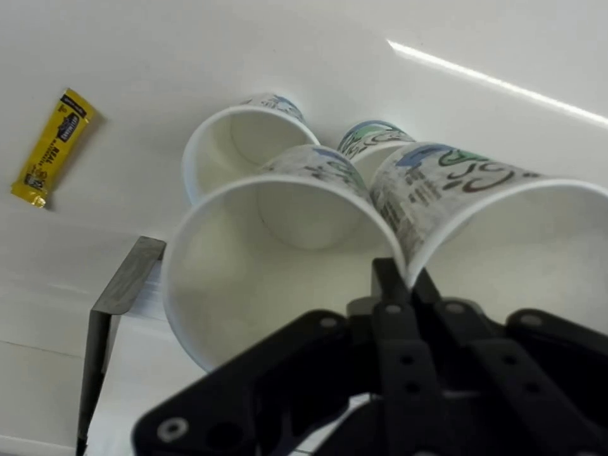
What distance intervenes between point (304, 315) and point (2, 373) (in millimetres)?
451

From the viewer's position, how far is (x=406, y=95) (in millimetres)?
366

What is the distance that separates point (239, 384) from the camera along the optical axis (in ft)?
0.319

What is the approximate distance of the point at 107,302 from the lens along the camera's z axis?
0.337 meters

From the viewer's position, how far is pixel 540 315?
0.119 meters

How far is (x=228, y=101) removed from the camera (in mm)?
370

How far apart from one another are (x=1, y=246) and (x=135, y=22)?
24.4 cm

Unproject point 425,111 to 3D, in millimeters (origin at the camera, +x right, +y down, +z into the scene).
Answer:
(98, -94, 372)

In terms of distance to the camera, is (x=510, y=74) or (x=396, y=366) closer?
(x=396, y=366)

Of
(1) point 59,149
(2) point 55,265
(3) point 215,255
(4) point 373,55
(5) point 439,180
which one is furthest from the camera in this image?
(2) point 55,265

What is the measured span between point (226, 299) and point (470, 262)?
0.114 m

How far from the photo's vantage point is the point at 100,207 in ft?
1.358

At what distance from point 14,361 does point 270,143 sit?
1.120ft

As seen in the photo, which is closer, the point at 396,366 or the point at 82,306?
the point at 396,366

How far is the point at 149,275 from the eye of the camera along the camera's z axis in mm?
390

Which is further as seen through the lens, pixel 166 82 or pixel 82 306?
pixel 82 306

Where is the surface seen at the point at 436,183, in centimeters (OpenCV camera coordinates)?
(5.2, -1.7, 18.1)

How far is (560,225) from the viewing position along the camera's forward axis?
18.5 centimetres

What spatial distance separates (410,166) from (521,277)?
7.1 cm

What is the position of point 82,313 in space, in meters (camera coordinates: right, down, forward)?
(-0.220, 0.085, 0.467)

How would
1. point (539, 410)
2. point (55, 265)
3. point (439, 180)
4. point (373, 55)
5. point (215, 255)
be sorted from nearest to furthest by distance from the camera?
point (539, 410)
point (439, 180)
point (215, 255)
point (373, 55)
point (55, 265)

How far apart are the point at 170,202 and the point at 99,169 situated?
0.063 metres

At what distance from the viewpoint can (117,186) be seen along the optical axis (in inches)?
15.91
